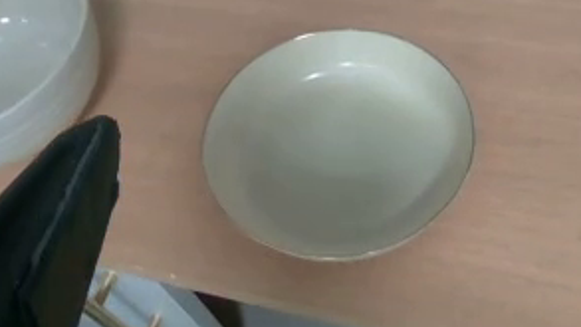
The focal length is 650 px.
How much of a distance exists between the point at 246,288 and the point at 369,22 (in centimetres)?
18.7

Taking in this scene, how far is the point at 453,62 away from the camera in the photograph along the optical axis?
1.259ft

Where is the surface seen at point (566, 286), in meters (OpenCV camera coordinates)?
(0.135, 0.060, 0.310)

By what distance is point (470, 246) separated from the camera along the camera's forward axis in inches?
12.88

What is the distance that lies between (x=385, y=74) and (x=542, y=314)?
0.159m

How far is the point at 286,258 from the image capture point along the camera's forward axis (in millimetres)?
342

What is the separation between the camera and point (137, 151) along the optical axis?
0.394m

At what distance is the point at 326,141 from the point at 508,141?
0.335ft

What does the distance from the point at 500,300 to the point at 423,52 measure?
5.63 inches

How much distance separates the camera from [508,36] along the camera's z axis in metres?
0.387

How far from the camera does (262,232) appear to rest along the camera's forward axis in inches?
13.15

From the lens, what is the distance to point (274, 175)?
36.6cm

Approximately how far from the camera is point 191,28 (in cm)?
43.5

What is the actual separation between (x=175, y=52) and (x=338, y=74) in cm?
11.3

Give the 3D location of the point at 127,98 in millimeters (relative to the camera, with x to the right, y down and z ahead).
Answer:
(-102, -42, 415)

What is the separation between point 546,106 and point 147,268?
23.9cm

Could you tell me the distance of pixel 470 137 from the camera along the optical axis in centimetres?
33.6

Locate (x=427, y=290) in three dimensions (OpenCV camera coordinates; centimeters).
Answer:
(6.9, 6.3, 32.1)
